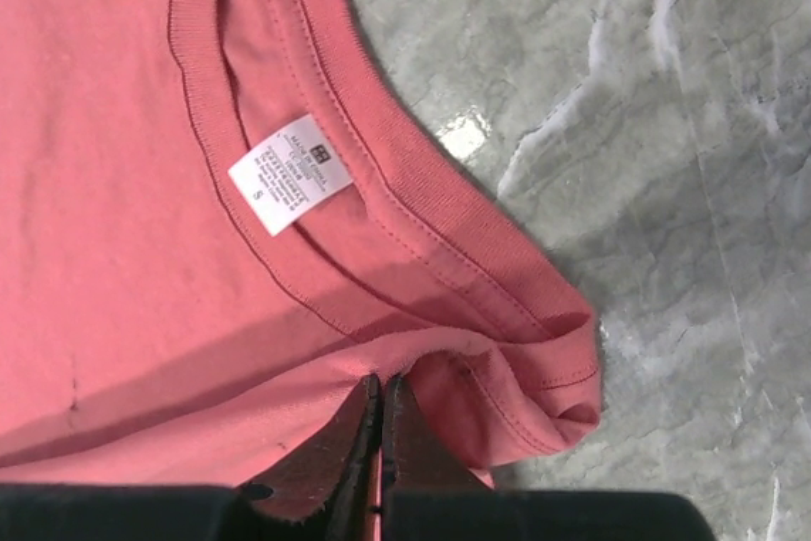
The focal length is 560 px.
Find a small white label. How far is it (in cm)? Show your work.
Location: (294, 171)
Endpoints: (247, 202), (329, 146)
Size in pixels = sqrt((329 - 247)**2 + (202 - 146)**2) = 99 px
Actual size ~ 3.2 cm
Depth = focal length * actual size / size in pixels = 560 * 3.2 / 99 = 18.1 cm
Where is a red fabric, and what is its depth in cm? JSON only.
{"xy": [132, 337], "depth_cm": 26.1}
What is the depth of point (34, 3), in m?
0.207
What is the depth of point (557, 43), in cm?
14.6
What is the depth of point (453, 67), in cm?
15.8
